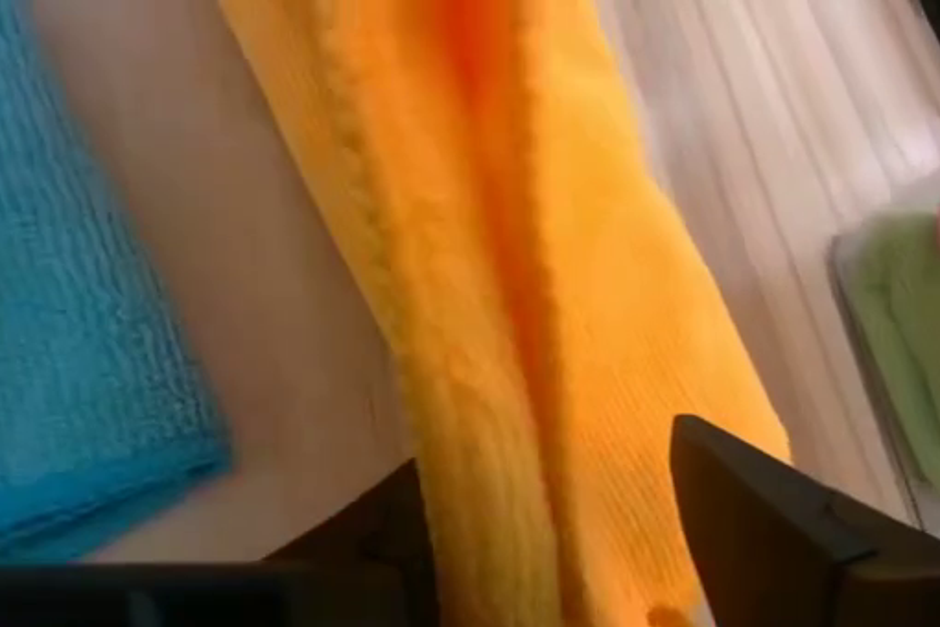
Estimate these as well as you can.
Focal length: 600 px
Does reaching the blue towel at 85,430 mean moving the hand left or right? left
